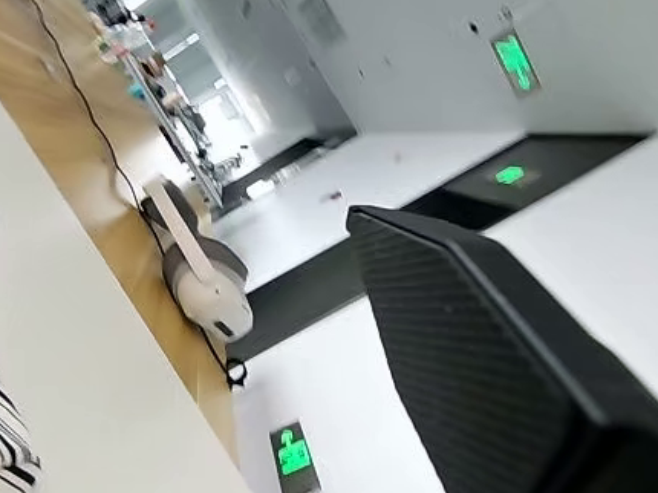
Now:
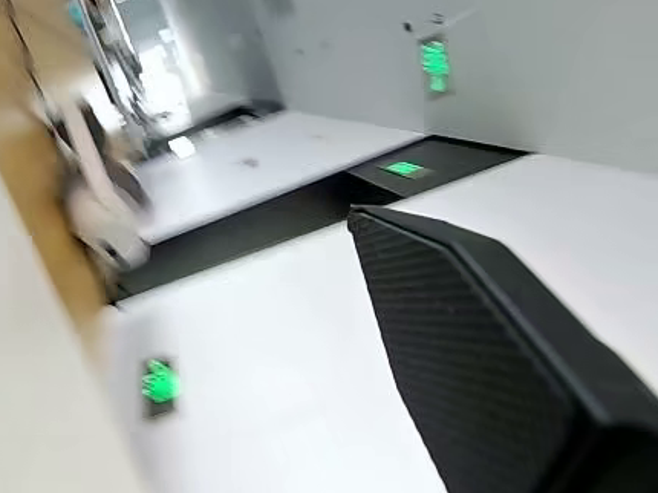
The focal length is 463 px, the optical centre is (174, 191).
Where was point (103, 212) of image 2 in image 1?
[208, 291]
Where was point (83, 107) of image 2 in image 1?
[164, 183]
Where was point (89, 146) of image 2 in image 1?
[179, 223]
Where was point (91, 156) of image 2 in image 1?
[183, 234]
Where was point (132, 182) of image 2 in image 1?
[226, 252]
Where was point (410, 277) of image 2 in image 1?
on the gripper
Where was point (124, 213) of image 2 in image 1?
[227, 287]
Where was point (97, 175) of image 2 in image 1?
[193, 253]
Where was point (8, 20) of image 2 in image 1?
[89, 120]
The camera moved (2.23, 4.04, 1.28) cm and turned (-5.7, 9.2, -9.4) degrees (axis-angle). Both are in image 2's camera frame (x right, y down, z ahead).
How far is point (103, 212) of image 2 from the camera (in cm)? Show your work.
In image 1: (208, 291)
Lens distortion: small
With the camera's turn undone = (208, 291) rotated by (5.7, -9.2, 9.4) degrees = (121, 242)
Parallax in y = 242 - 212 = 30 px
Pixels from centre = 242 - 191 = 51 px
Depth = (focal length * move down - pixels from centre * move ahead) / parallax = (463 * 4.04 - 51 * 1.28) / 30 = (1870.52 - 65.28) / 30 = 1805.24 / 30 = 60.2 cm
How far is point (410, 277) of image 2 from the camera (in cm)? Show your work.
In image 1: it moves with the camera, so can't triangulate
Estimated depth ~ 7.9 cm
